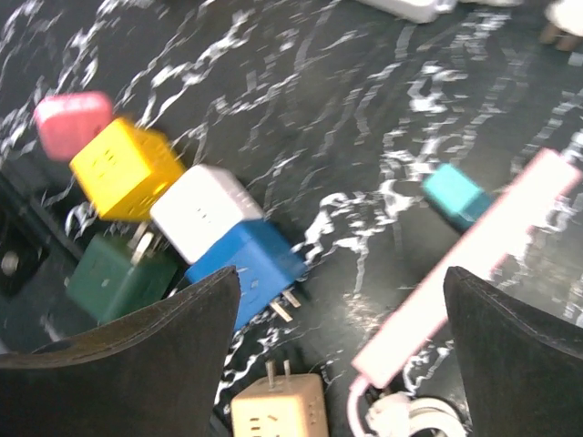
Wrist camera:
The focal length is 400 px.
**Tell me whether the metal prong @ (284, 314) needs to go down or up in the image to reach the socket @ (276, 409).**
down

**From the camera's view, to reach the teal plug, which way must the socket travel horizontally?**
right

**Toward the metal prong: must the teal plug shift left or right in the frame?**
left

**Would the white cube @ (207, 204) be to the left of the fingers in this picture?**
Yes.

**The white cube @ (207, 204) won't move. To reach it, does the socket go up or down in the image?**
up

**To land on the teal plug, should the socket move up or down on screen?**
up

**If we drive the gripper forward 4.4 cm, do the fingertips go past the point where they'd be even with the metal prong?**
No.

